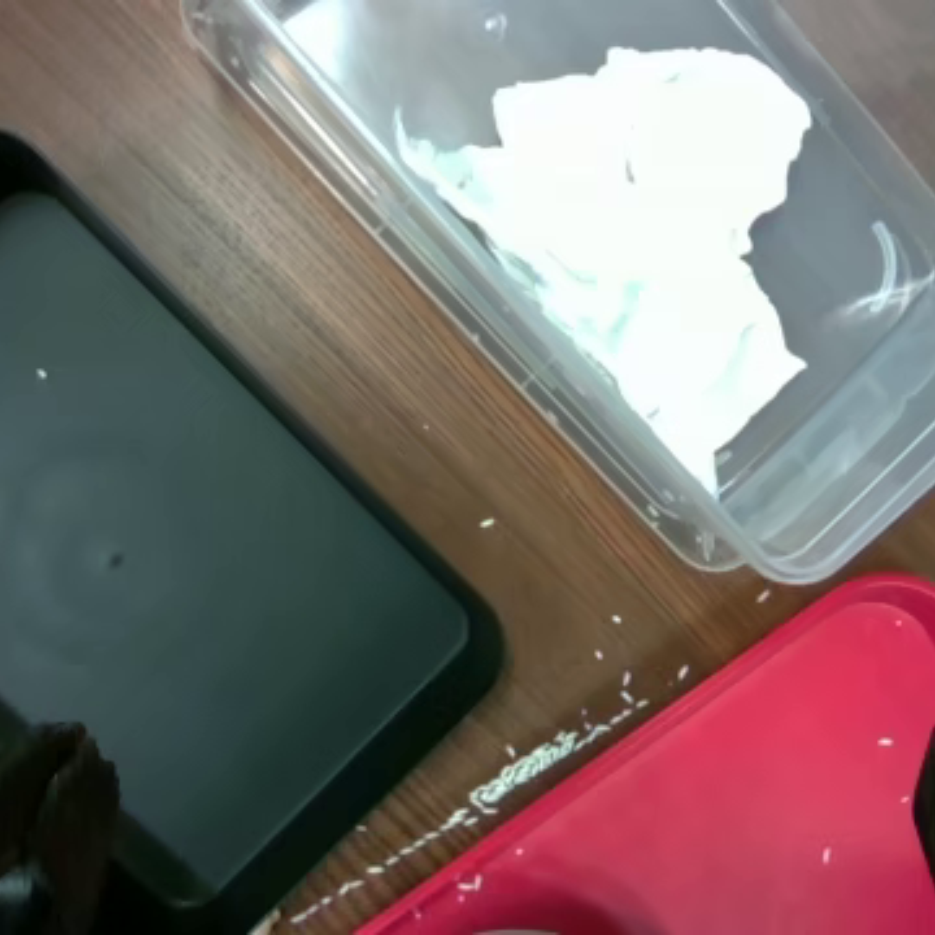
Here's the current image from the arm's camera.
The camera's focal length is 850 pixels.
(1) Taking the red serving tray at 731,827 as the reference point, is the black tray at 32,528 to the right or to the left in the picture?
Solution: left
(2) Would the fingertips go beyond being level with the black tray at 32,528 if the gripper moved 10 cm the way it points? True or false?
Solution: false
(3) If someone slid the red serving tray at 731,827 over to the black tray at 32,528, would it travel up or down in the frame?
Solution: up
